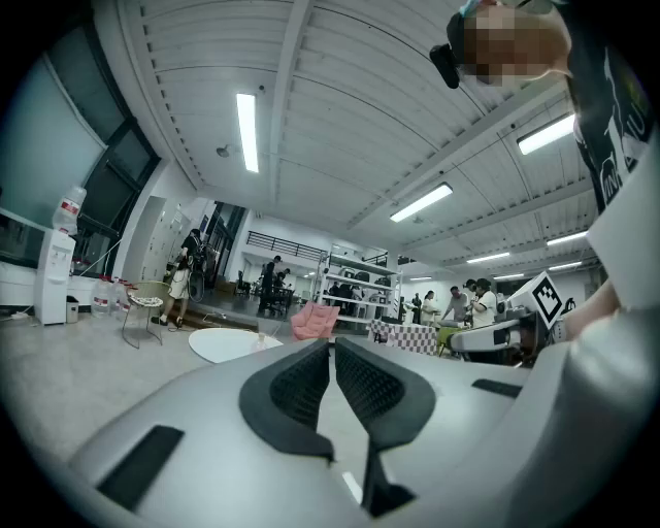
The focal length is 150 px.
What's the distance to the table @ column 231, row 343 from the camera position, in m?

0.71

Please tell me the depth of the spot at pixel column 416, row 240 as seen from the camera. (Unit: m)

4.11

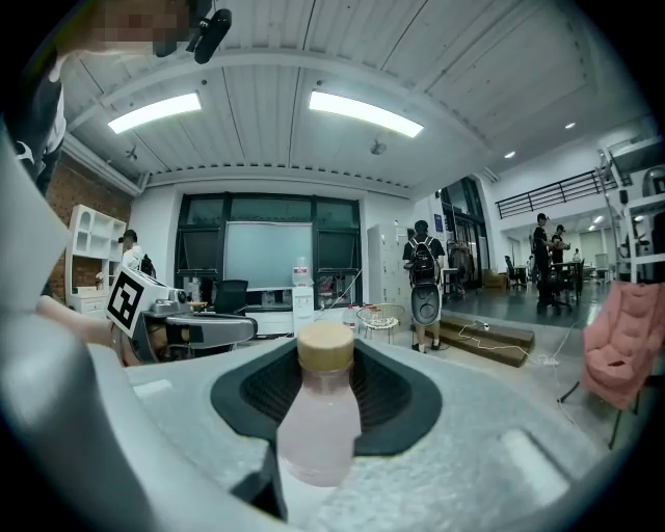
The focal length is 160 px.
What's the distance to the spot at pixel column 325, row 241 from the camera position, in m?

3.05

Please tell me the depth of the spot at pixel column 221, row 293 as seen from the camera. (Unit: m)

2.02

